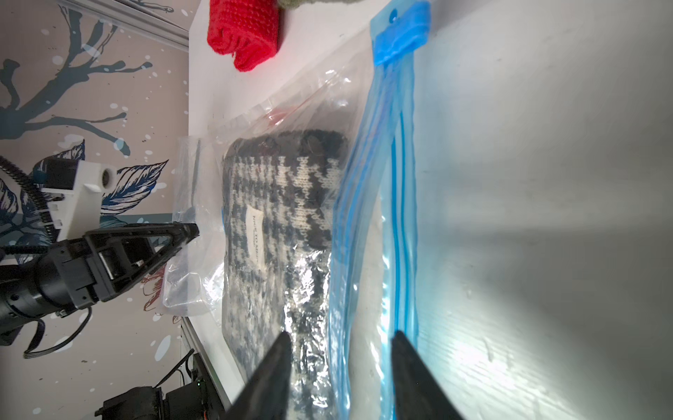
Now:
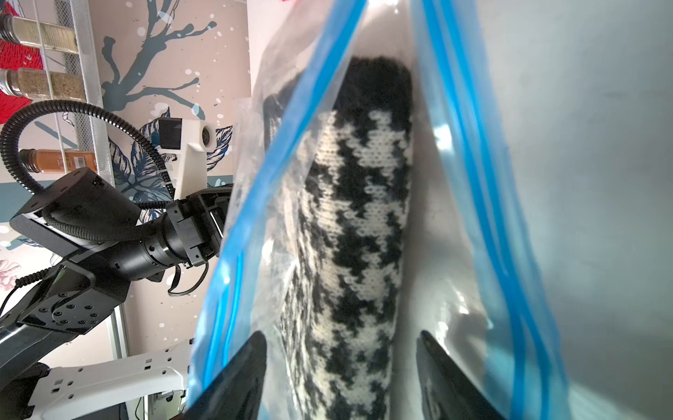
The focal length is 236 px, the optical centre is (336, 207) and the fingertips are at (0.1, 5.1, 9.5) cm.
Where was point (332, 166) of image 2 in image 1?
[305, 187]
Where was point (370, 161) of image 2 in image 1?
[327, 185]
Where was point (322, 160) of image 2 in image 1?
[298, 184]
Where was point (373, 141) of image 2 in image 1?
[329, 174]
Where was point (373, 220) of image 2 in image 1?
[329, 220]
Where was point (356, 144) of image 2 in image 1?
[320, 175]
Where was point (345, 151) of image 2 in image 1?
[313, 179]
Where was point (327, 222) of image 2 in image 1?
[300, 223]
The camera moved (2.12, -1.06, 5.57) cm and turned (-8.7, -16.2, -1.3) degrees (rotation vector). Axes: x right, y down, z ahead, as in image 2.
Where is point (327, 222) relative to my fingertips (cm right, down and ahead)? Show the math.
Match in image 1: (300, 223)
Lens distortion: small
With the camera's turn undone = (300, 223) rotated by (8.7, 16.2, 1.3) degrees = (367, 187)
Shift in x = 367 − 327 = 40 px
Pixels from centre = 367 − 336 = 31 px
Depth = (focal length × move right − pixels from centre × move ahead) ÷ shift = (236 × 2.12 − 31 × 5.57) ÷ 40 = (500.32 − 172.67) ÷ 40 = 327.65 ÷ 40 = 8.2 cm
Right of the camera = (x − centre x) × depth ÷ focal length = (327 − 336) × 8.2 ÷ 236 = -0.3 cm
Down from the camera = (y − centre y) × depth ÷ focal length = (222 − 207) × 8.2 ÷ 236 = 0.5 cm
Offset = (right, down, depth) − fingertips = (-0.3, 0.5, 8.2) − (0.1, 5.1, 9.5) = (-0.4, -4.6, -1.3) cm
Is that point where the fingertips would close? no
